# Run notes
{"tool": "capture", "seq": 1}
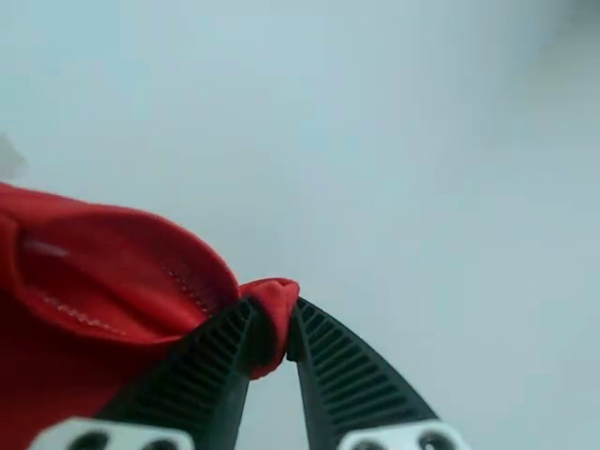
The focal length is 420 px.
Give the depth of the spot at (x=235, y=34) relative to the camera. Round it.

18 in

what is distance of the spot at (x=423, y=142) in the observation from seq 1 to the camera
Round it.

18 in

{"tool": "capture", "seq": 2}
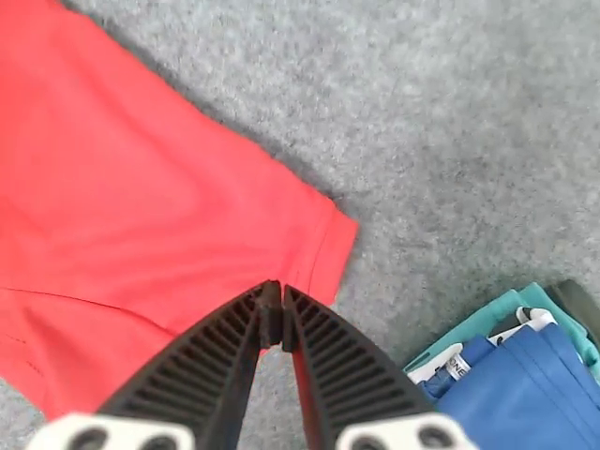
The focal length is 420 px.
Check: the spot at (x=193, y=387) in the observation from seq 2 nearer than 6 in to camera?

yes

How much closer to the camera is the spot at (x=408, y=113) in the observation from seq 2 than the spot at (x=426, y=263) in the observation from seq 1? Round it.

9 in

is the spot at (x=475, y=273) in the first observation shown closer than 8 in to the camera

no

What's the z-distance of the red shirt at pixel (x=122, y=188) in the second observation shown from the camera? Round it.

9 in

